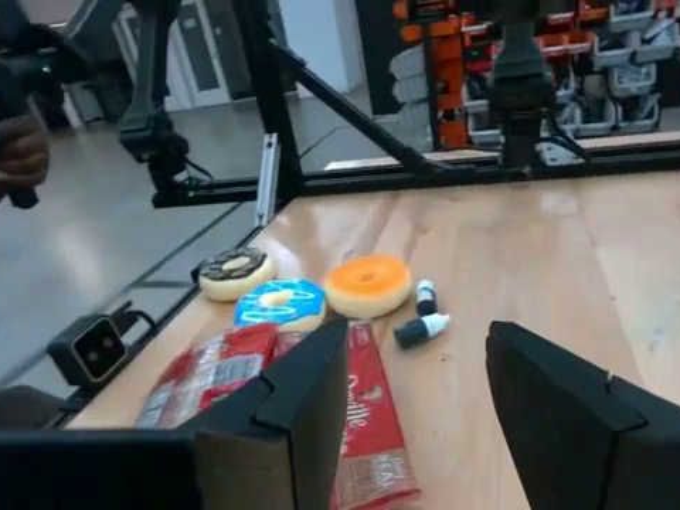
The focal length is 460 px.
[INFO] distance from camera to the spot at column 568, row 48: 189.1 cm
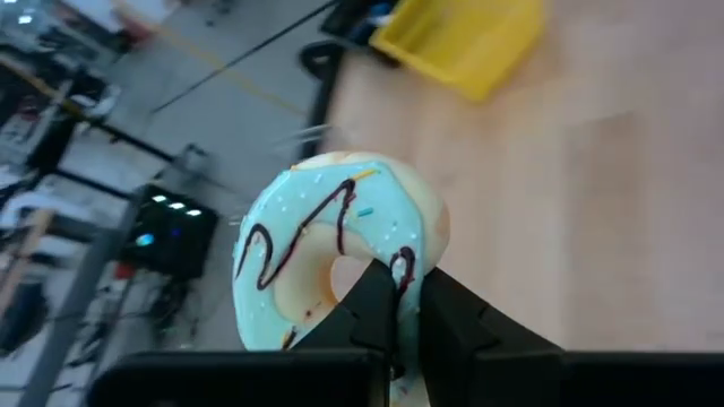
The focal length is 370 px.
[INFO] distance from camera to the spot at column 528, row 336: 6.3 cm
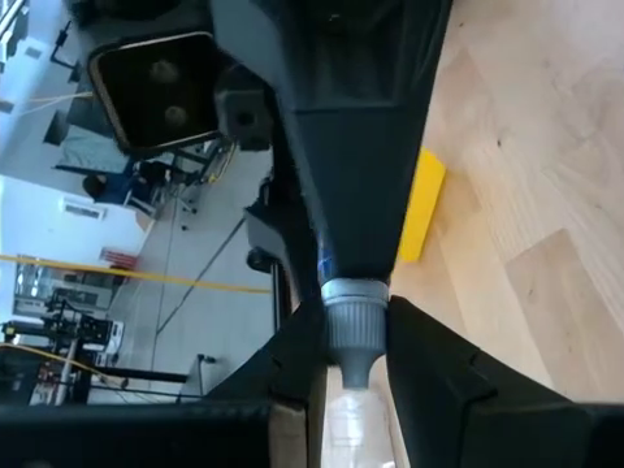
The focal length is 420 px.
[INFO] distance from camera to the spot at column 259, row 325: 274.3 cm
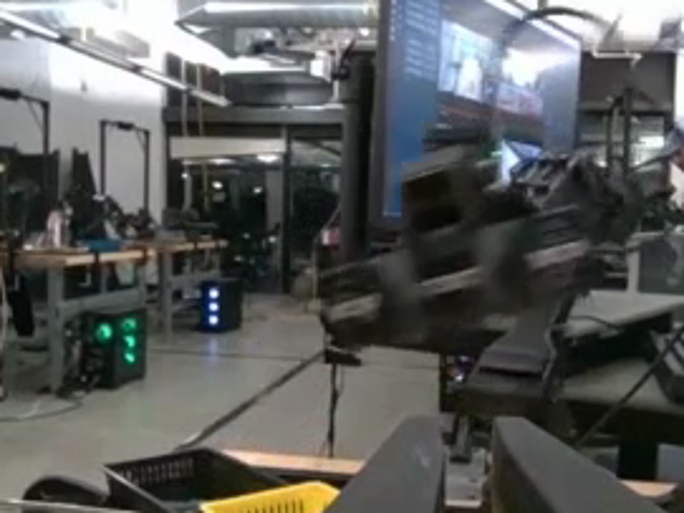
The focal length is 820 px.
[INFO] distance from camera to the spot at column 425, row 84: 126.7 cm
